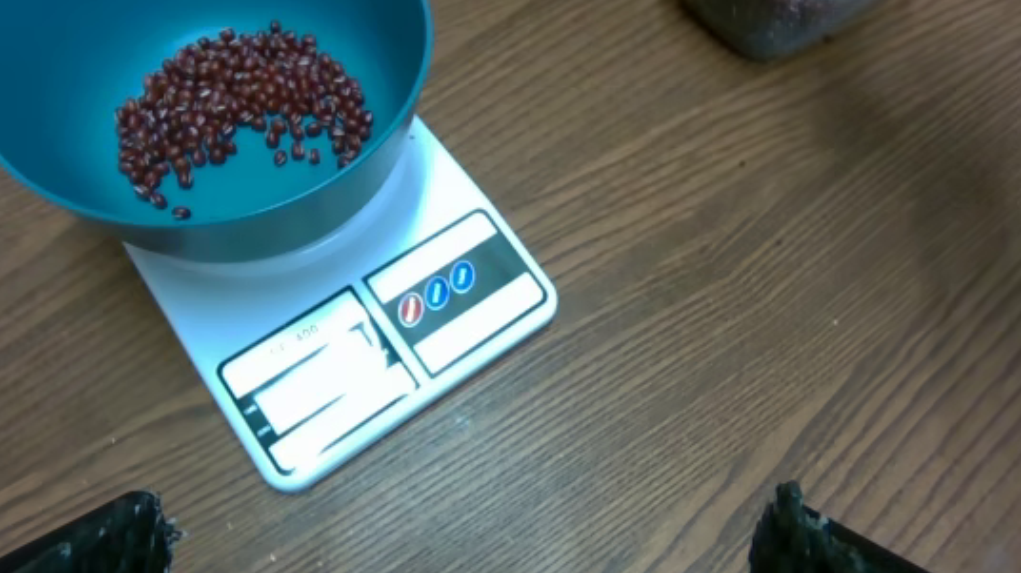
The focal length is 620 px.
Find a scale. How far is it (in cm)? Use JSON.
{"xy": [340, 330], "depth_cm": 27.1}
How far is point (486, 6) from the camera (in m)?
0.381
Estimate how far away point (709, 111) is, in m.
0.357
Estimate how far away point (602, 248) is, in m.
0.318
